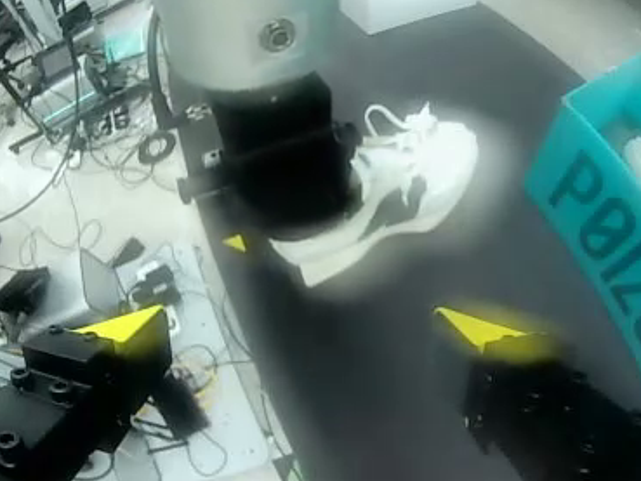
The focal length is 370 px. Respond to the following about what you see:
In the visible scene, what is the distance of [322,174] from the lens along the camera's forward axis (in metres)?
0.222

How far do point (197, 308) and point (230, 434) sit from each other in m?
0.413

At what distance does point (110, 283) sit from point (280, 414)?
39.25 inches

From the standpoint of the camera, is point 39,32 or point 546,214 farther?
point 39,32

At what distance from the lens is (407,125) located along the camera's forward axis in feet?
1.337

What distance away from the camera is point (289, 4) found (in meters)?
0.124

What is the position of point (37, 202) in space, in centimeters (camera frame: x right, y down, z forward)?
(-150.9, -13.9, 153.1)

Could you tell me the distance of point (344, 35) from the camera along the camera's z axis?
2.030ft

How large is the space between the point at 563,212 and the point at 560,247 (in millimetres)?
49

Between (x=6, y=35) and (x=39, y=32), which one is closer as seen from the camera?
(x=39, y=32)

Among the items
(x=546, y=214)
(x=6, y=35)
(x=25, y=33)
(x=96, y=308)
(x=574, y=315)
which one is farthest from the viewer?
(x=6, y=35)

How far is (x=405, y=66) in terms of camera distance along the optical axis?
1.837 feet

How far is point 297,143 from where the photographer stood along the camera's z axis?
211 millimetres

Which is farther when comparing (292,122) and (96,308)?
(96,308)

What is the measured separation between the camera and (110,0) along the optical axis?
2432 mm

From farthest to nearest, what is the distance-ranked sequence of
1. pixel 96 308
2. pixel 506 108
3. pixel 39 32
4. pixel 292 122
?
pixel 39 32 → pixel 96 308 → pixel 506 108 → pixel 292 122

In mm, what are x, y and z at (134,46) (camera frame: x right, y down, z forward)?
(-1170, -1179, 1840)

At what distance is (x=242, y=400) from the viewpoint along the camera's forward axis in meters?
0.979

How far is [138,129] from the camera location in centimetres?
165.9

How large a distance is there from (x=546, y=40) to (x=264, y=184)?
231.7cm

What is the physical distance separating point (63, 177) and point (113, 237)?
0.602 metres

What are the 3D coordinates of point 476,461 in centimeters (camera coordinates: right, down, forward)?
(16.4, 24.1, 31.3)

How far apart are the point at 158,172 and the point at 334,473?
4.899 ft
